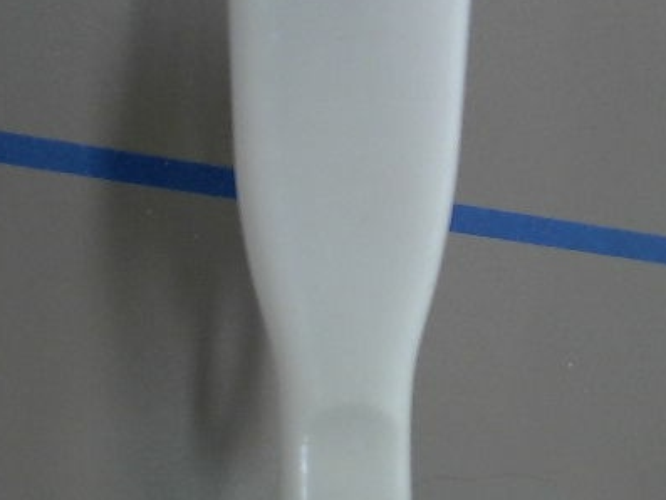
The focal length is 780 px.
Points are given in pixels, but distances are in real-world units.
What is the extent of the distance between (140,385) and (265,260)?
13.1 cm

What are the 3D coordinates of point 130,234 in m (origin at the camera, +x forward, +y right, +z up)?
(0.253, -0.067, 0.005)

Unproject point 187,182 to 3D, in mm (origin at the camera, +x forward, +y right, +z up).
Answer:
(255, -48, 23)

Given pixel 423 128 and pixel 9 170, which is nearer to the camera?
pixel 423 128

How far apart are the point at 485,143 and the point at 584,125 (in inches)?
1.47

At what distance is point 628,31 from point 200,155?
6.20 inches

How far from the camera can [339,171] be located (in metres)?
0.143

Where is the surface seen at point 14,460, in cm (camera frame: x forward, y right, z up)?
(25.1, -10.6, -7.0)

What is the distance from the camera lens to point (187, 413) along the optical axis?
0.858ft

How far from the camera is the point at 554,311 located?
28.7 centimetres

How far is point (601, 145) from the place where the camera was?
286mm

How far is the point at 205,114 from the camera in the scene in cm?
25.5

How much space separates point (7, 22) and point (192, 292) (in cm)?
10.4

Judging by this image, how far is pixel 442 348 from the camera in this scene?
27.9cm

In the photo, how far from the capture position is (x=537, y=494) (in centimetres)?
29.1

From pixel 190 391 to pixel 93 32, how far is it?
4.82 inches

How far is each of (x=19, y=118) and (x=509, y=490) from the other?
0.707ft

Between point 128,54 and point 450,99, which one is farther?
point 128,54

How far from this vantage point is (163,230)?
25.5 centimetres

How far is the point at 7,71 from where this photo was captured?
9.50 inches

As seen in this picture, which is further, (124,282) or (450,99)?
(124,282)
